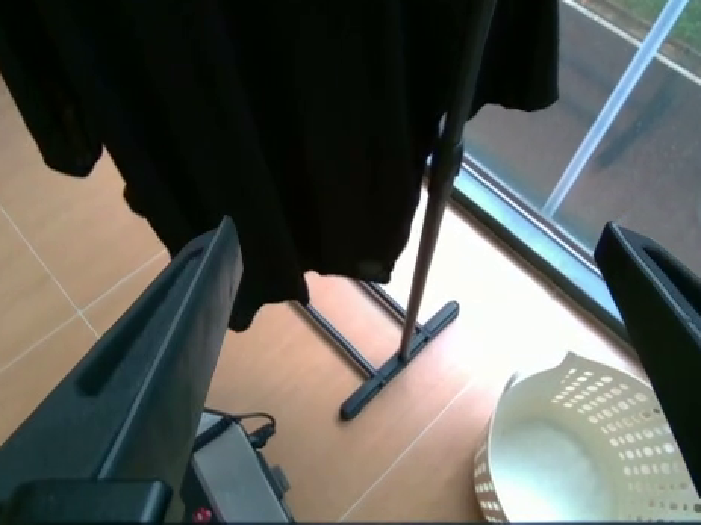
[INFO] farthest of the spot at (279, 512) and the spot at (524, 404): the spot at (524, 404)
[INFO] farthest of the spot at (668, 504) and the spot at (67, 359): the spot at (67, 359)
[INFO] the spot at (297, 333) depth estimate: 4.2 feet
